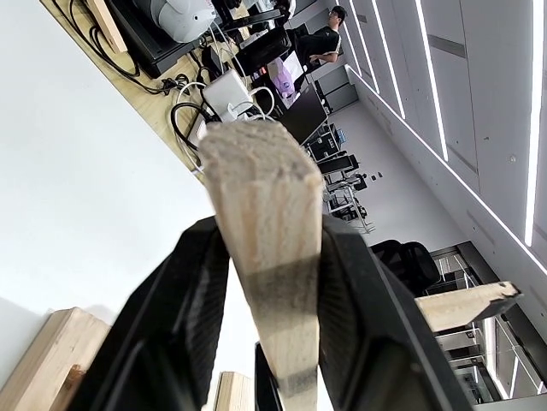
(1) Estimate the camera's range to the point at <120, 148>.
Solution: 30.1 cm, roughly.
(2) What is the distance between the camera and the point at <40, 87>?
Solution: About 24.0 cm.
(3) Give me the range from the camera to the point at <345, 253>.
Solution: About 6.6 cm.
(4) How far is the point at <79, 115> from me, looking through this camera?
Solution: I'd estimate 26.8 cm.
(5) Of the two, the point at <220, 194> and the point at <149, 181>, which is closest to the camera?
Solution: The point at <220, 194> is nearer the lens.
